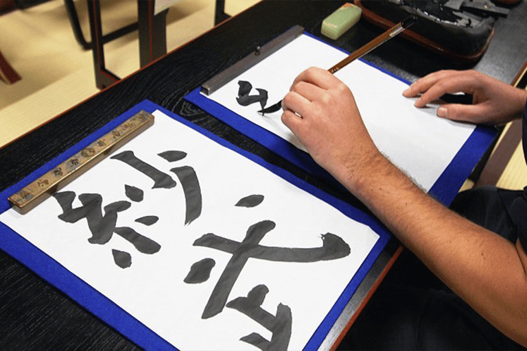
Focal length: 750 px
Q: Measure the width of the calligraphy brush from the image.
A: 1.2cm
Q: Looking at this photo, what's the depth of the white calligraphy paper seen at x=374, y=104?
(a) 95.3cm (b) 212.0cm (c) 142.1cm (d) 63.9cm
A: a
Q: How long is the calligraphy brush at its longest point?
(a) 24.1cm (b) 11.6cm
A: a
